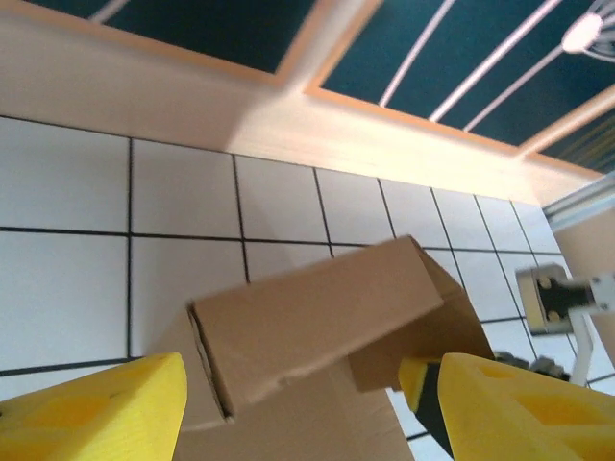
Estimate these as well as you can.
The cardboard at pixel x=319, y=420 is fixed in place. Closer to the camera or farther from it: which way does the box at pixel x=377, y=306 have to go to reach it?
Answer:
farther
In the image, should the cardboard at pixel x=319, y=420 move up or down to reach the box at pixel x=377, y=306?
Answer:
up
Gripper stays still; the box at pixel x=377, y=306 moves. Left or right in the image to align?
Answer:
left
